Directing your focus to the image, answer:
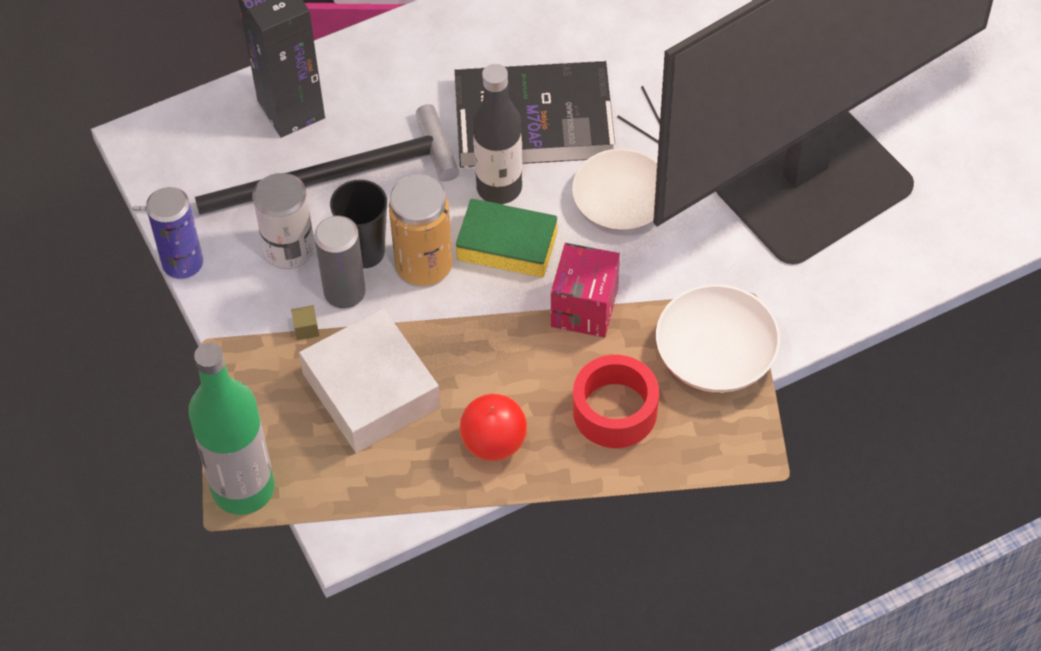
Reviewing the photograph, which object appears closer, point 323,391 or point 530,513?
point 323,391

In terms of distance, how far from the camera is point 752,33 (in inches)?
95.10

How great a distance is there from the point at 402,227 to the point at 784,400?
3.191 feet

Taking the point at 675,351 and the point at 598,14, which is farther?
the point at 598,14

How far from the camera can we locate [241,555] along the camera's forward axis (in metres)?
3.261

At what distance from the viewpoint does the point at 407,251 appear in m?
2.667

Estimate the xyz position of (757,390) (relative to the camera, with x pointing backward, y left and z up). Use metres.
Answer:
(-2.645, -0.289, -0.079)

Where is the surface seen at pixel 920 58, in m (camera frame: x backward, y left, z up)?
(-2.718, -0.500, 0.333)

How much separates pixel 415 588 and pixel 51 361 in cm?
71.0

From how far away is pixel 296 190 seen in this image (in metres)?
2.666

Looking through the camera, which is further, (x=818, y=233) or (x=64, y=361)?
(x=64, y=361)

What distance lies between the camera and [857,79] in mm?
2653

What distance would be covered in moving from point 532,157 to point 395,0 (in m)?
1.080

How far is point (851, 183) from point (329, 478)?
30.60 inches

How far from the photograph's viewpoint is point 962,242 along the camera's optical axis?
2758mm

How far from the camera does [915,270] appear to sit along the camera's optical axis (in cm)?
273.6

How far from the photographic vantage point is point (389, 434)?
8.587ft
